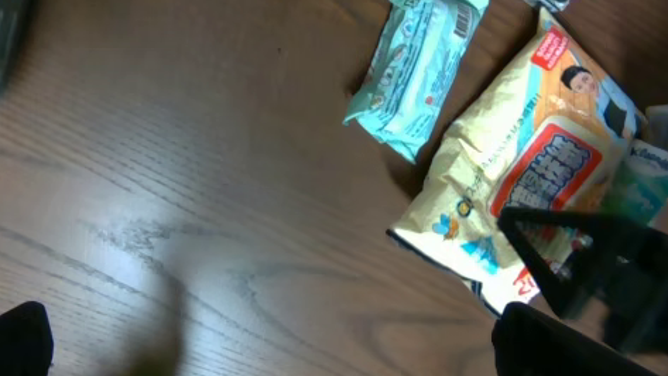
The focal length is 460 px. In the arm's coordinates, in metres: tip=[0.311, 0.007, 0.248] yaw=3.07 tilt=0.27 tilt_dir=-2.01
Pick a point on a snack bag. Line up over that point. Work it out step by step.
Snack bag: pixel (534, 144)
Spot straight below the gripper: (234, 144)
Error right in the image ≈ 0.215 m
Error up in the image ≈ 0.005 m
Image right, in the arm's axes = (cos(yaw), sin(yaw)) = (cos(3.07), sin(3.07)) = (-0.997, 0.072)
Image up, in the arm's axes = (-sin(yaw), cos(yaw)) = (-0.072, -0.997)
Move = error right * image right + error up * image up = 0.215 * (-0.997, 0.072) + 0.005 * (-0.072, -0.997) = (-0.215, 0.010) m
New position = tip + move = (0.311, 0.007) + (-0.215, 0.010) = (0.096, 0.017) m
Length of the move = sqrt((-0.215)^2 + 0.010^2) = 0.215 m
Lined up before moving (within 0.02 m)? 0.215 >= 0.02, so no
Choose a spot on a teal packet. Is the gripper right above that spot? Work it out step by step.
Teal packet: pixel (432, 20)
Spot straight below the gripper: (234, 144)
Error right in the image ≈ 0.129 m
Error up in the image ≈ 0.088 m
Image right, in the arm's axes = (cos(yaw), sin(yaw)) = (cos(3.07), sin(3.07)) = (-0.997, 0.072)
Image up, in the arm's axes = (-sin(yaw), cos(yaw)) = (-0.072, -0.997)
Move = error right * image right + error up * image up = 0.129 * (-0.997, 0.072) + 0.088 * (-0.072, -0.997) = (-0.135, -0.078) m
New position = tip + move = (0.311, 0.007) + (-0.135, -0.078) = (0.176, -0.071) m
Length of the move = sqrt((-0.135)^2 + (-0.078)^2) = 0.156 m
Lined up (within 0.02 m)? 0.156 >= 0.02, so no
